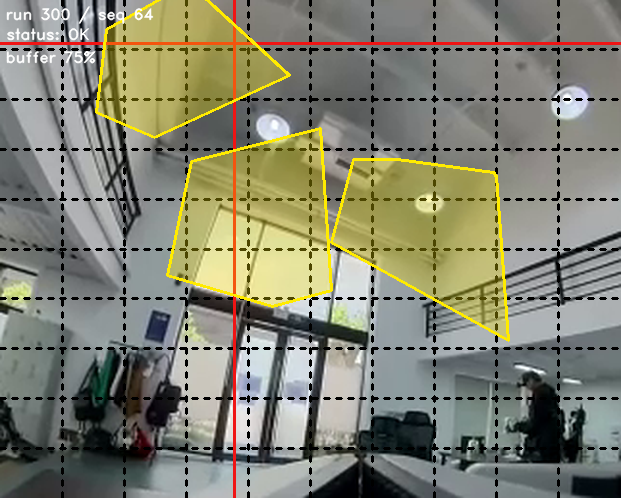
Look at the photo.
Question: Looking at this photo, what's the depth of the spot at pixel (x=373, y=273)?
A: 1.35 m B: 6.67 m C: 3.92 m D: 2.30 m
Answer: B

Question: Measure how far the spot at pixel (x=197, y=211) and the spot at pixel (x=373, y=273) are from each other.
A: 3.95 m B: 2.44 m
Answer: A

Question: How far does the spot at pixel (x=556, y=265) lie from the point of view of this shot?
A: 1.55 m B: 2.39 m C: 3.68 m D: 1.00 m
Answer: C

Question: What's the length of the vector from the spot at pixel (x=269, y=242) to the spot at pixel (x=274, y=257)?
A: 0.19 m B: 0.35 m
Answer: B

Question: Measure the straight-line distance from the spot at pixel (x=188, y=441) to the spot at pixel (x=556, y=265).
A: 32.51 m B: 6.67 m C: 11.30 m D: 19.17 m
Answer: B

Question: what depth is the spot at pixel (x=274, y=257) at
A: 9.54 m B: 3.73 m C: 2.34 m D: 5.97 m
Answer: D

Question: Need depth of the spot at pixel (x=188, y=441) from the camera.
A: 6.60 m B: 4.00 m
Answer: B

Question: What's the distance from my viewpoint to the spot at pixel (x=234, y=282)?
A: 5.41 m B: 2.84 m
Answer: A

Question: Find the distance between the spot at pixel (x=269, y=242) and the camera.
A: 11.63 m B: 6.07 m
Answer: B

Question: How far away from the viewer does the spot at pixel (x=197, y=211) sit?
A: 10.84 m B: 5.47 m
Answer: B

